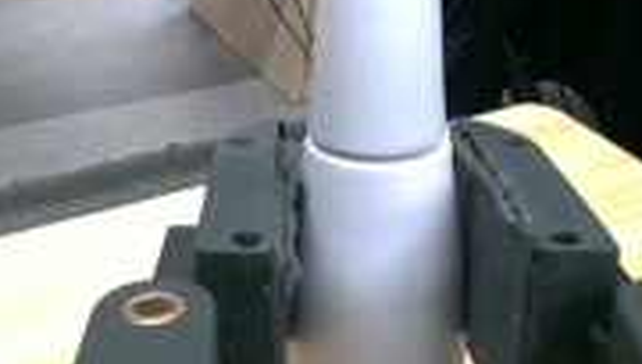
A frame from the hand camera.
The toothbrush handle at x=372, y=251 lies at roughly 92 mm from the camera.
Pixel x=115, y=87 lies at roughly 1634 mm from the camera.
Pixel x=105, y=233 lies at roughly 400 mm from the camera.
